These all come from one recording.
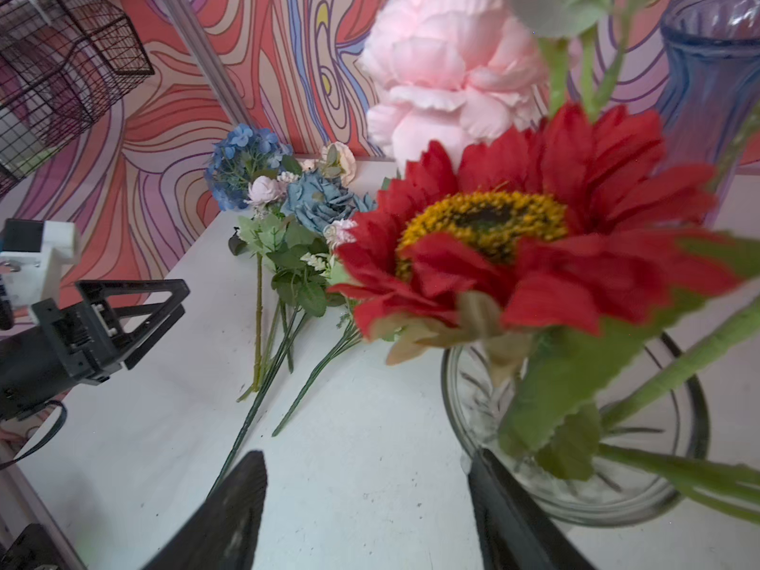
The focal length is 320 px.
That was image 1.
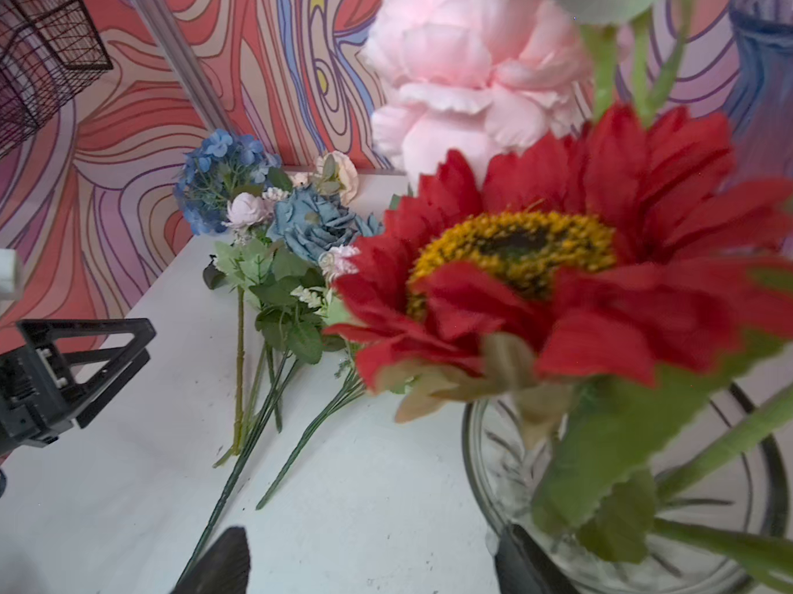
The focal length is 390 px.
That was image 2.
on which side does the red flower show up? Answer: right
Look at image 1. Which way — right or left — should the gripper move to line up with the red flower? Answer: right
